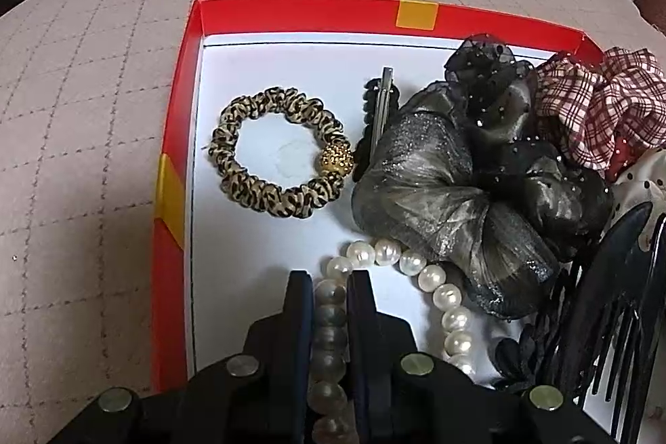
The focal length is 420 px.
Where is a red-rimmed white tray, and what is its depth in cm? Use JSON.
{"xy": [223, 260], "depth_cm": 13.5}
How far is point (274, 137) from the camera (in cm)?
16.9
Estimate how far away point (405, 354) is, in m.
0.082
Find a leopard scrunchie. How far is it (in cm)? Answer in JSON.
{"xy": [253, 192], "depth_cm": 14.4}
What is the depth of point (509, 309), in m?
0.116
